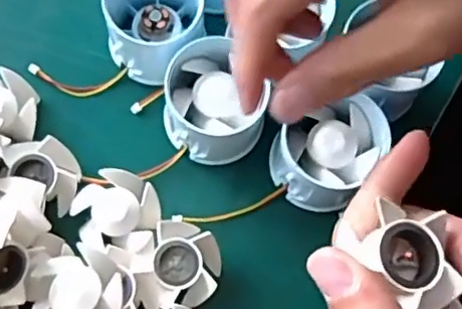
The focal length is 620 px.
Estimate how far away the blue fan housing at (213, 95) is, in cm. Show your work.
Opposite edges: (215, 36), (215, 167)
Physical span ≈ 6.8 cm
Span in the image = 167 − 36 = 131 px
Distance from the camera = focal length × physical span ÷ span in the image = 620 × 6.8 ÷ 131 = 32.2 cm
